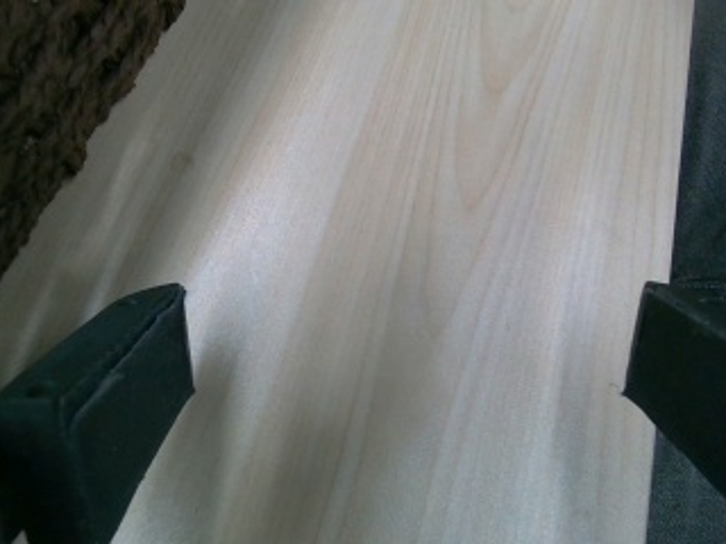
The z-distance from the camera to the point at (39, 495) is 60 mm.
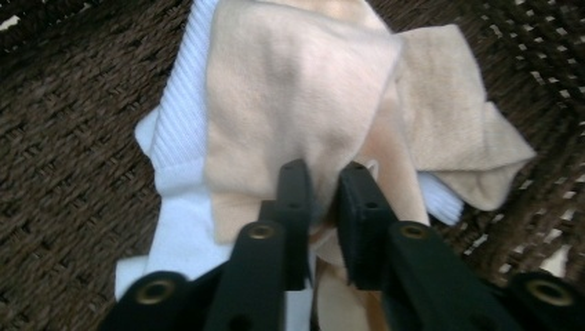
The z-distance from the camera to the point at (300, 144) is 101 mm.
